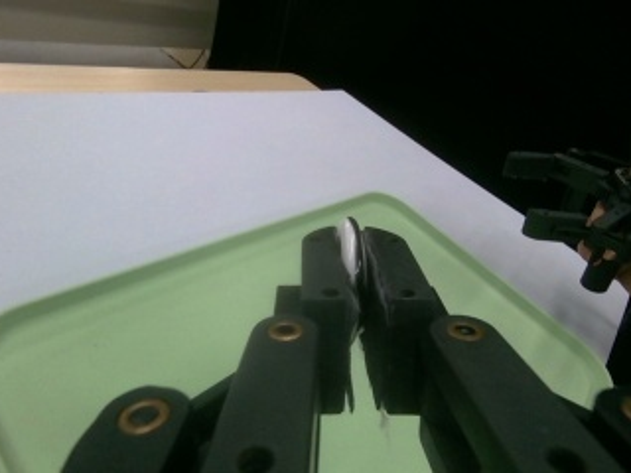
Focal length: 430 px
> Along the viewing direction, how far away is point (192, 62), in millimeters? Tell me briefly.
I'd estimate 1894 mm.
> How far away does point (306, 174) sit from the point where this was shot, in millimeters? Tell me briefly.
Somewhere near 441 mm.
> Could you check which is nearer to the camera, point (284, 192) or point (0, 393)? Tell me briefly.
Pretty sure it's point (0, 393).
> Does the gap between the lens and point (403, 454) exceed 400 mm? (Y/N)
N.
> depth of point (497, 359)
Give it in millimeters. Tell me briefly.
Close to 63 mm.
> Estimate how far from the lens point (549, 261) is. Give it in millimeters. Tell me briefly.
Its depth is about 498 mm.
